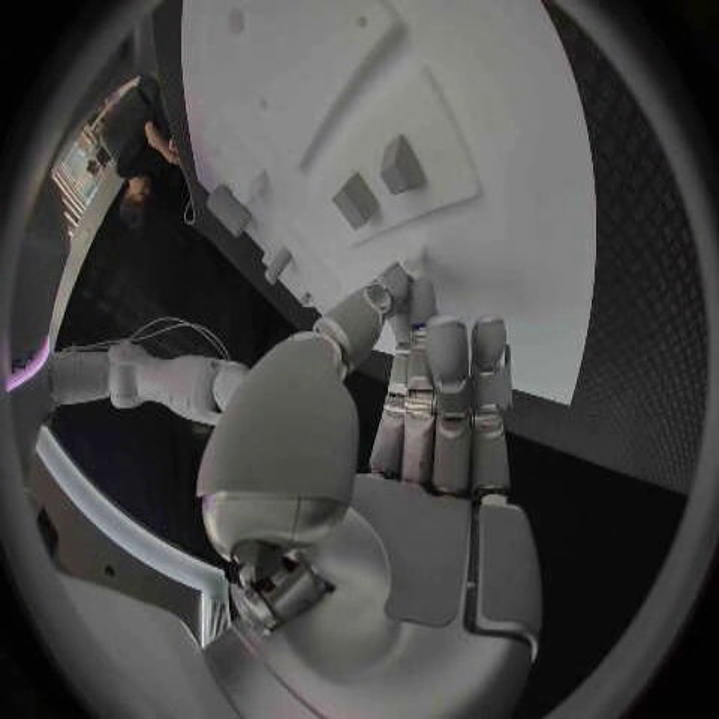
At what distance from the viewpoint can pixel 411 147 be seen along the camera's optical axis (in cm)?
7.1

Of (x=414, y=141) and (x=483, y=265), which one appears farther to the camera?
(x=483, y=265)

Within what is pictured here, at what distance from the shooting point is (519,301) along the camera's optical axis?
105 millimetres

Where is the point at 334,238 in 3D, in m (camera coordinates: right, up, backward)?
(-0.025, 0.087, -0.169)

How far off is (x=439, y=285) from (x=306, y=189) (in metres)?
0.12

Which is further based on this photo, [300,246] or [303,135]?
[300,246]

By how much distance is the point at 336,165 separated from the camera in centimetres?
10.0

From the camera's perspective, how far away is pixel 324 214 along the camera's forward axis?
15.0 centimetres

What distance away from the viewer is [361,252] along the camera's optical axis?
0.17 m

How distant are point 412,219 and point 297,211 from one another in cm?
11.8

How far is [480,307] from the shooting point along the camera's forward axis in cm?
13.1

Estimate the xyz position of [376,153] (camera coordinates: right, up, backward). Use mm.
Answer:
(7, 82, -82)

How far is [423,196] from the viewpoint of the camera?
89 millimetres

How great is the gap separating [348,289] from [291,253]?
7.6 cm

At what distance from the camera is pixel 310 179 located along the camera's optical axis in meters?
0.13

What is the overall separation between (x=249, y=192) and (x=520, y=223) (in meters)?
0.21

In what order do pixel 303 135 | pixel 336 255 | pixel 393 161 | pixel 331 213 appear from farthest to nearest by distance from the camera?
pixel 336 255 > pixel 331 213 > pixel 303 135 > pixel 393 161
